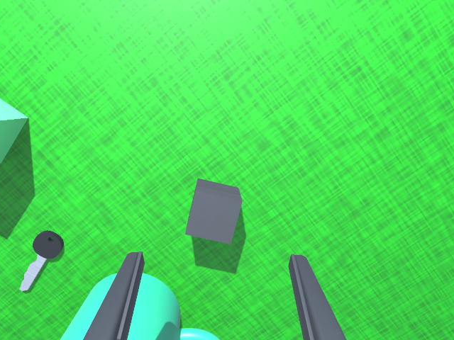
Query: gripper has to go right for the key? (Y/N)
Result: N.
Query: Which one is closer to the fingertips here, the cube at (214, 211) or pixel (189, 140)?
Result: The cube at (214, 211).
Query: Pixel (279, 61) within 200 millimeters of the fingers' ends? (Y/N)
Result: Y.
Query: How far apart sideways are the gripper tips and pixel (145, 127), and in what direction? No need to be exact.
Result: Left by 47 millimeters.
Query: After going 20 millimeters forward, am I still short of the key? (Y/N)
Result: Y.
